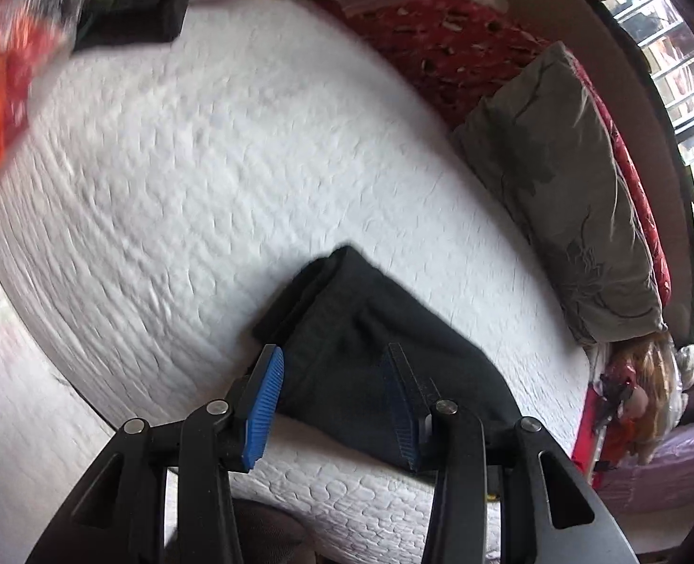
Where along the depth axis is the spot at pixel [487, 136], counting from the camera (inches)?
15.6
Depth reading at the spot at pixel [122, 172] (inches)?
6.5
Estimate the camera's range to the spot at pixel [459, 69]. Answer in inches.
15.6
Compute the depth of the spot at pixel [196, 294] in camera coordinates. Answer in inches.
7.2
